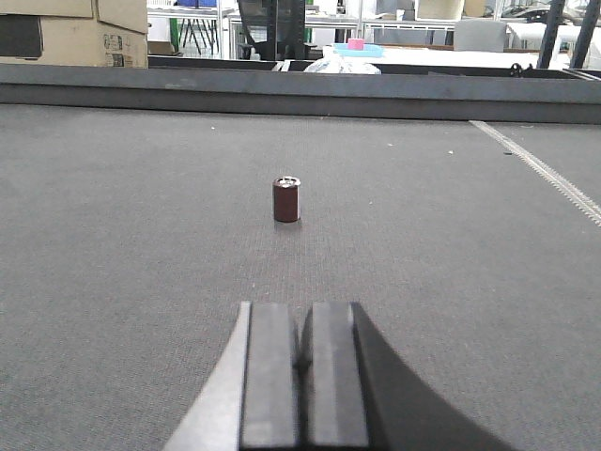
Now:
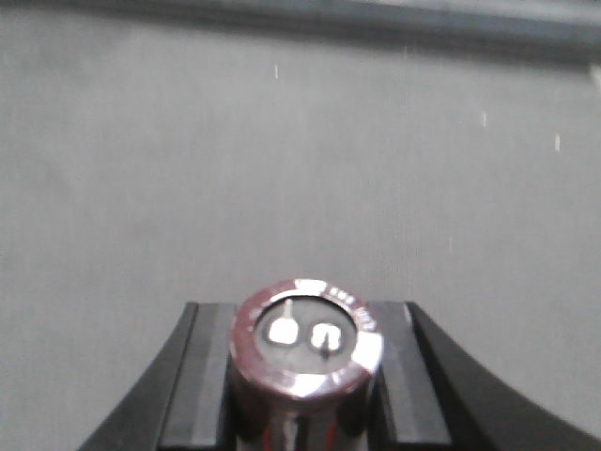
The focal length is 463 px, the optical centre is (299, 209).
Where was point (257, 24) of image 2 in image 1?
[196, 107]
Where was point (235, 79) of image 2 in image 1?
[176, 131]
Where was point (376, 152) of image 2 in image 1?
[301, 163]
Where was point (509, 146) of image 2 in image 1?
[413, 156]
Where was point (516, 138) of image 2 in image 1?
[418, 152]
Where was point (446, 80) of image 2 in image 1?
[357, 128]
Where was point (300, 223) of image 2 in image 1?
[236, 200]
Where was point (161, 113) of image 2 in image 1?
[108, 148]
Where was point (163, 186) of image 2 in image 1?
[107, 183]
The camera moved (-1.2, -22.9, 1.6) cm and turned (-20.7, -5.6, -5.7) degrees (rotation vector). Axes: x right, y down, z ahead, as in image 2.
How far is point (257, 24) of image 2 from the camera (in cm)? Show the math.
Match in image 1: (196, 107)
Lens distortion: small
Corrected for the turn = (196, 107) rotated by (20.7, 5.6, 5.7) degrees = (251, -99)
Disparity in y = -99 − 24 = -123 px
Pixels from centre = -99 − 209 = -308 px
Depth = (focal length × move down − pixels from centre × move ahead) ÷ disparity = (463 × (-22.9) − (-308) × 1.6) ÷ (-123) = (-10602.7 − (-492.8)) ÷ (-123) = -10109.9 ÷ (-123) = 82.2 cm
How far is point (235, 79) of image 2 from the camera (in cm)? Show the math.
Match in image 1: (176, 131)
Lens distortion: small
Corrected for the turn = (176, 131) rotated by (20.7, 5.6, 5.7) degrees = (228, -69)
Disparity in y = -69 − 79 = -148 px
Pixels from centre = -69 − 209 = -278 px
Depth = (focal length × move down − pixels from centre × move ahead) ÷ disparity = (463 × (-22.9) − (-278) × 1.6) ÷ (-148) = (-10602.7 − (-444.8)) ÷ (-148) = -10157.9 ÷ (-148) = 68.6 cm
